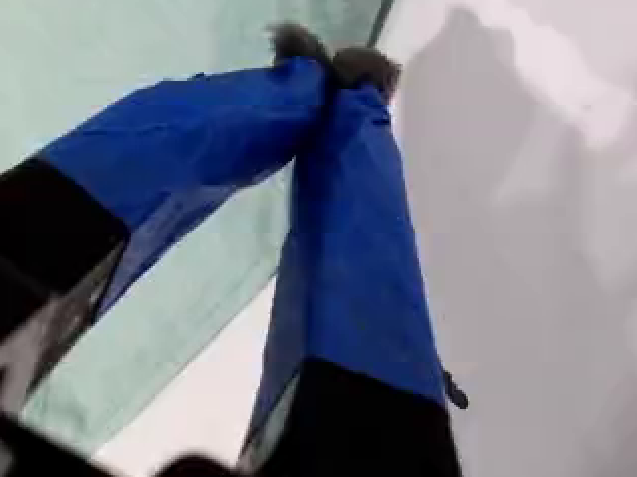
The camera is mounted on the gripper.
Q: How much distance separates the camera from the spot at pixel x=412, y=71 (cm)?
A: 22.8cm.
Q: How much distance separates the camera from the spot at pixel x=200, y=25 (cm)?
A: 26.4cm.
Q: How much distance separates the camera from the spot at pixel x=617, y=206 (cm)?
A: 19.7cm.
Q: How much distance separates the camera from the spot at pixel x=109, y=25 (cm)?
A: 29.2cm.
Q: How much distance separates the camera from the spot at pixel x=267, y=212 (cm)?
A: 25.5cm.
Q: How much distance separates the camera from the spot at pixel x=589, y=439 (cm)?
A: 20.7cm.
